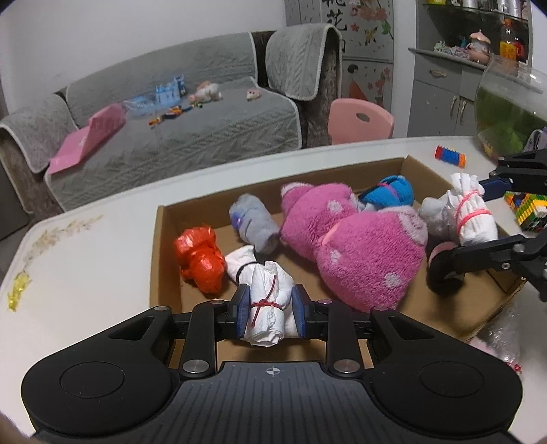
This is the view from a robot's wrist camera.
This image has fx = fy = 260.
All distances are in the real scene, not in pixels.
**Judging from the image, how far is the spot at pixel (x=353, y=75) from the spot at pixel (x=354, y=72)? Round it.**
2 cm

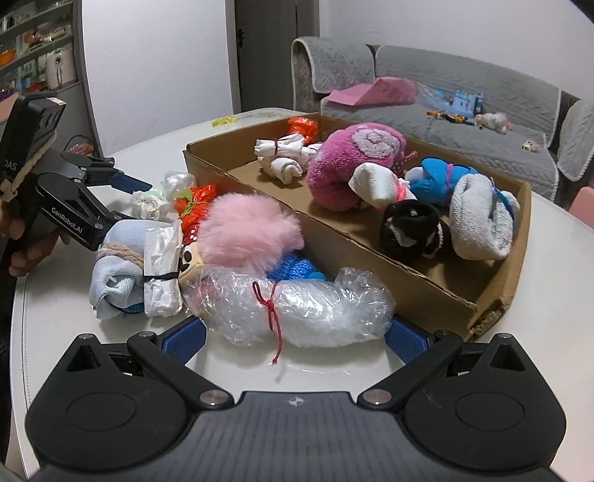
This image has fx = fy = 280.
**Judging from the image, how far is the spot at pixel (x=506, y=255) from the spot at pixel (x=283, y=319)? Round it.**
14 cm

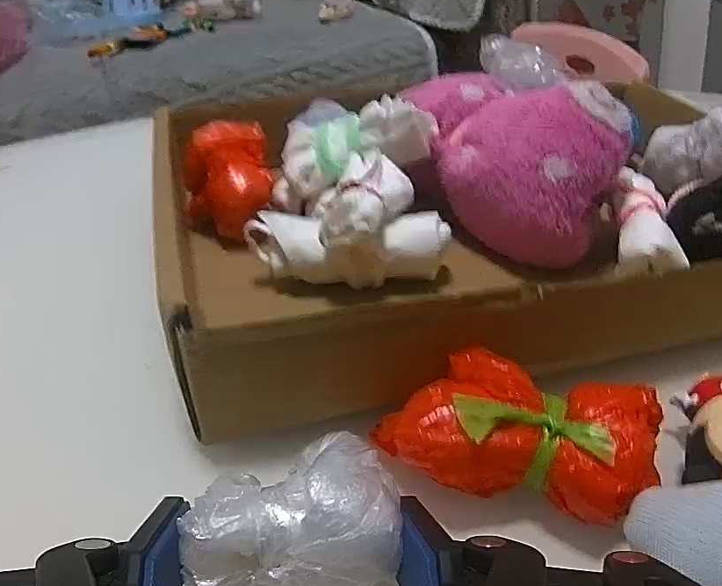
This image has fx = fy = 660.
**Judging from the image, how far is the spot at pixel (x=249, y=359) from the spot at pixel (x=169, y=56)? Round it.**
106 cm

